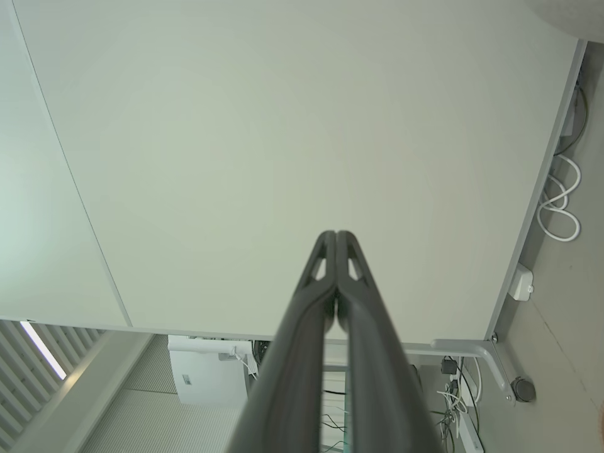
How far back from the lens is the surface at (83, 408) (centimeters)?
Its depth is about 251.5 cm.

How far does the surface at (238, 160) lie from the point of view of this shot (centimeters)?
Approximately 75.2 cm.

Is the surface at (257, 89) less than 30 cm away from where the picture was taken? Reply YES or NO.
NO

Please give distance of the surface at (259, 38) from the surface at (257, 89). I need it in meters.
Around 0.097 m.

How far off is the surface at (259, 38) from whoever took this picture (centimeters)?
About 61.7 cm from the camera.

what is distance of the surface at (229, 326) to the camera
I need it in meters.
1.044 m or so.

